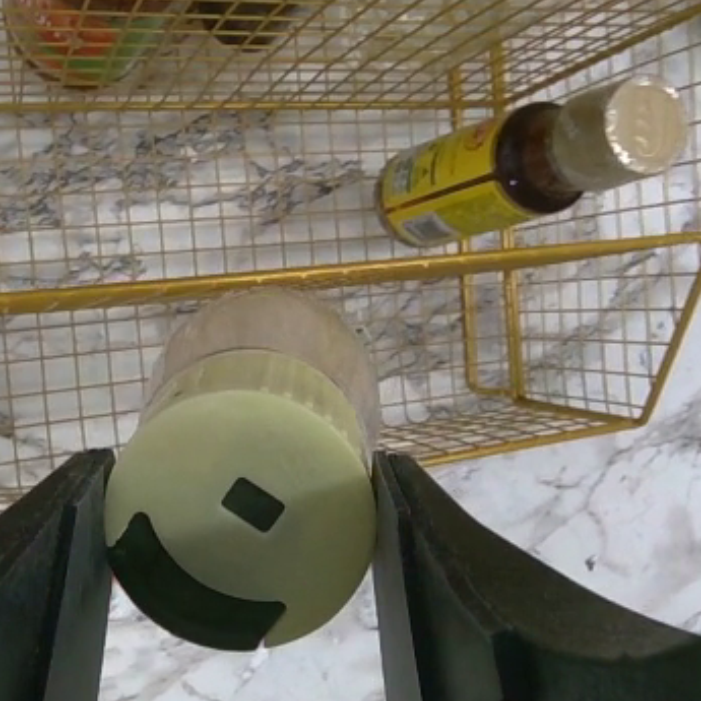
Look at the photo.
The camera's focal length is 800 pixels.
1. Before I pick it up, is the yellow-labelled bottle wider than 2 inches? Return a boolean.
False
